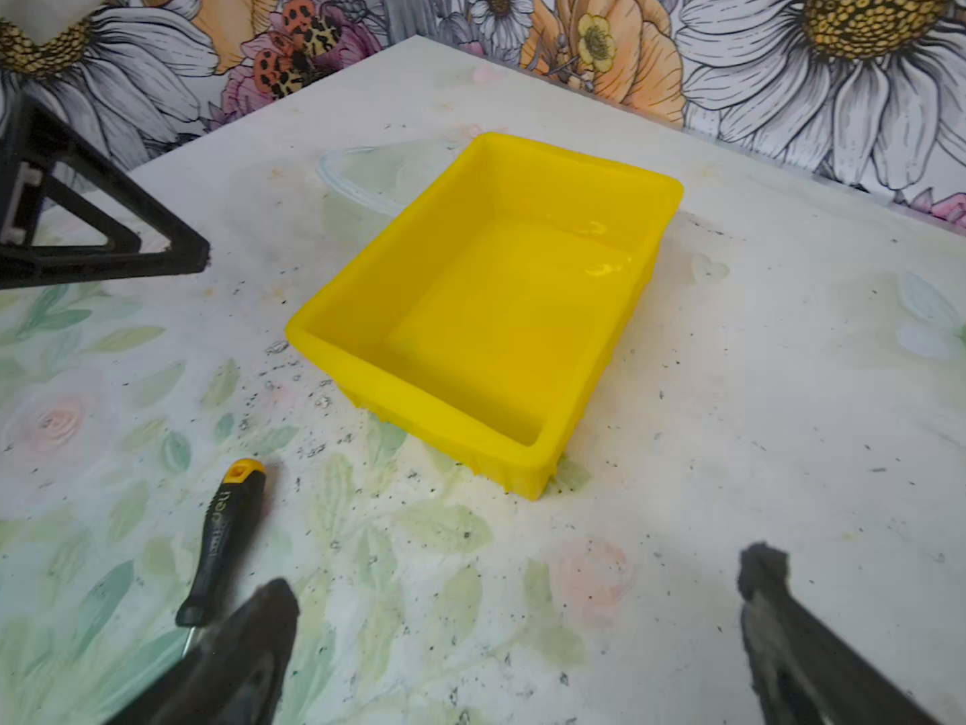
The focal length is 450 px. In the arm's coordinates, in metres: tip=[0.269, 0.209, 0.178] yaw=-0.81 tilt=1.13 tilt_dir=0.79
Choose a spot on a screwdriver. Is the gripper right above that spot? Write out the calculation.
Screwdriver: pixel (232, 516)
Where the gripper would land: (534, 668)
Offset right in the picture ~ -0.173 m
Offset up in the picture ~ 0.069 m
Picture right, in the arm's axes = (cos(yaw), sin(yaw)) = (cos(-0.81), sin(-0.81)) = (0.689, -0.724)
Picture up, in the arm's axes = (-sin(yaw), cos(yaw)) = (0.724, 0.689)
Move = offset right * picture right + offset up * picture up = -0.173 * (0.689, -0.724) + 0.069 * (0.724, 0.689) = (-0.069, 0.173) m
Goal = tip + move = (0.269, 0.209) + (-0.069, 0.173) = (0.200, 0.382) m
Length of the move = sqrt((-0.069)**2 + 0.173**2) = 0.186 m
Lined up (within 0.02 m)? 0.186 >= 0.02, so no
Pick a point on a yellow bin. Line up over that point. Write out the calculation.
Yellow bin: pixel (465, 328)
Where the gripper would land: (534, 668)
Offset right in the picture ~ -0.048 m
Offset up in the picture ~ 0.209 m
Picture right, in the arm's axes = (cos(yaw), sin(yaw)) = (cos(-0.81), sin(-0.81)) = (0.689, -0.724)
Picture up, in the arm's axes = (-sin(yaw), cos(yaw)) = (0.724, 0.689)
Move = offset right * picture right + offset up * picture up = -0.048 * (0.689, -0.724) + 0.209 * (0.724, 0.689) = (0.118, 0.179) m
Goal = tip + move = (0.269, 0.209) + (0.118, 0.179) = (0.387, 0.388) m
Length of the move = sqrt(0.118**2 + 0.179**2) = 0.214 m
Lined up before the move (within 0.02 m)? 0.214 >= 0.02, so no
